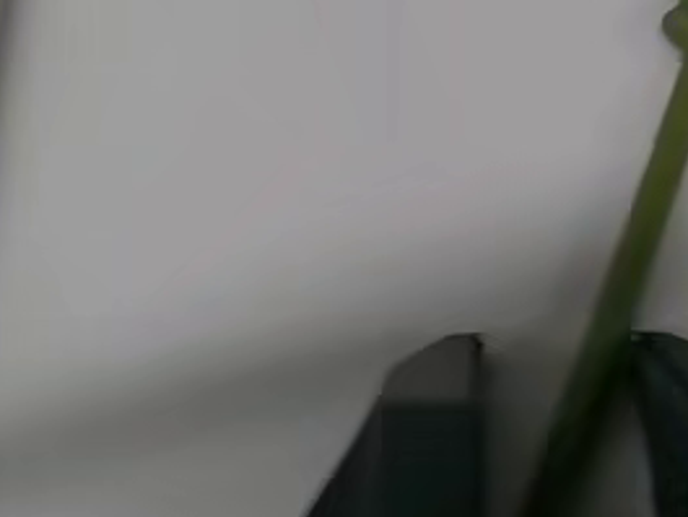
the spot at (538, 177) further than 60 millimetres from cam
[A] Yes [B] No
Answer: A
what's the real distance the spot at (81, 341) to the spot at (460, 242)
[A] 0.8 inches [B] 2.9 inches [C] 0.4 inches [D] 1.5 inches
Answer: D
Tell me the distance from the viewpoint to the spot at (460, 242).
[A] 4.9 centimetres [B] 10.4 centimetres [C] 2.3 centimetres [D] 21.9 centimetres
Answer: B
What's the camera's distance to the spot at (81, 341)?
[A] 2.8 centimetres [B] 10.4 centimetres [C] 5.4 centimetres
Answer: B
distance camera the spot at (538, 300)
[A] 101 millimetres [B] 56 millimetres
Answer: A
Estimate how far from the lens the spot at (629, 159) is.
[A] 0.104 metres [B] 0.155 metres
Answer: A
